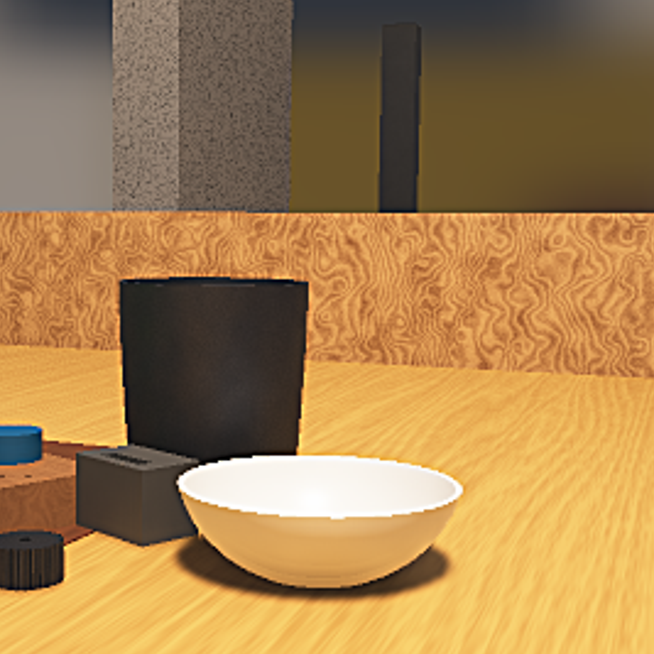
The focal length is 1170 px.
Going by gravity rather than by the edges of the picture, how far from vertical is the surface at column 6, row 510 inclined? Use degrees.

0

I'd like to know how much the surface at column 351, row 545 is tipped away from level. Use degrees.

61

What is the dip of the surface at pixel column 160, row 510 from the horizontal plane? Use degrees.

90

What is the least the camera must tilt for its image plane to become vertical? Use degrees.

5

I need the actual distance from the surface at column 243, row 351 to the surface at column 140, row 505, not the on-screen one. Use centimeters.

11.1

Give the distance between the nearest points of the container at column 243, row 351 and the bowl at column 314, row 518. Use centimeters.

3.1

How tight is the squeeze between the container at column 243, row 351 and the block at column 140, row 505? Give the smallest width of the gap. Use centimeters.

0.9

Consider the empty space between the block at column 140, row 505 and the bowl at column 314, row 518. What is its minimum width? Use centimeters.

1.4

